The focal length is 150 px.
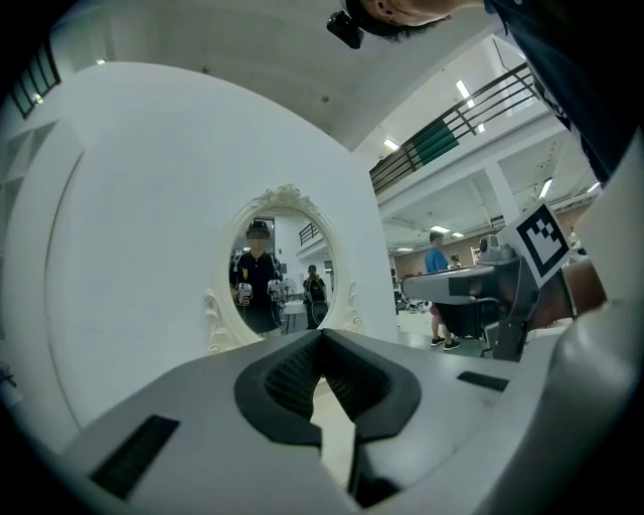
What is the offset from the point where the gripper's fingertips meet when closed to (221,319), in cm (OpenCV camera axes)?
(-35.1, 16.3, 33.0)

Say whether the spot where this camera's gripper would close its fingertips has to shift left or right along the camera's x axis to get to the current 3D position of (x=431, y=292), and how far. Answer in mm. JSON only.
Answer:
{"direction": "right", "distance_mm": 103}

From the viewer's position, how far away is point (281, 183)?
67.9 centimetres

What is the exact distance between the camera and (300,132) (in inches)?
33.19

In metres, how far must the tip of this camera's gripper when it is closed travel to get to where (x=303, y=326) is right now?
0.593

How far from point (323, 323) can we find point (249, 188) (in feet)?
2.264

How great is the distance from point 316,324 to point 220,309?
16.16 inches

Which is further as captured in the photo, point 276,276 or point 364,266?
point 364,266

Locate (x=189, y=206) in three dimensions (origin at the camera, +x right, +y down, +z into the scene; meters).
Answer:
(-0.523, -0.194, 0.469)

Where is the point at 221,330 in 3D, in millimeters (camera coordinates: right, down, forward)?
(-344, 255, 432)

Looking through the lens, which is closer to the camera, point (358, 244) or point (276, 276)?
point (276, 276)

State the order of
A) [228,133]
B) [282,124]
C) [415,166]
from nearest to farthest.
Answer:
1. [228,133]
2. [282,124]
3. [415,166]

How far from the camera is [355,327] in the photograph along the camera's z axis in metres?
0.695

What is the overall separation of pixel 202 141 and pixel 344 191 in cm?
84.5

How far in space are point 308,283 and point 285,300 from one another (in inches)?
5.25

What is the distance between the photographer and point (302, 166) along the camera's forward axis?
77.5 centimetres

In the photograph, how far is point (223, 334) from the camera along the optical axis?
0.432m

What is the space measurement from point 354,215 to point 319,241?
1.042ft

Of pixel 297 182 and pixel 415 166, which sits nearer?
pixel 297 182

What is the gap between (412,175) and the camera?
2.711m

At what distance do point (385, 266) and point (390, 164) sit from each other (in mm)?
3515

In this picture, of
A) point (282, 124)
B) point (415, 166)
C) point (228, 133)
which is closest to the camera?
point (228, 133)

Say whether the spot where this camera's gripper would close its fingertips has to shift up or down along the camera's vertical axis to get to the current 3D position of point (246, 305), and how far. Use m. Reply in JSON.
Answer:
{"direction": "down", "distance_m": 0.135}

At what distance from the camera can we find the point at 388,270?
101.1 centimetres

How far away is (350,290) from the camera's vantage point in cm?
72.7

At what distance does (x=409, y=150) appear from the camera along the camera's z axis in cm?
279.2

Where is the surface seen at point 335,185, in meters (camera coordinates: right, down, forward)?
(0.080, -0.436, 0.886)
